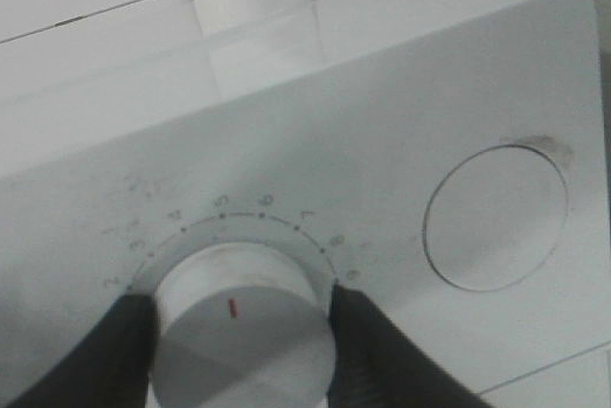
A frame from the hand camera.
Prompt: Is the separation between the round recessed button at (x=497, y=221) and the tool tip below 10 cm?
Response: Yes

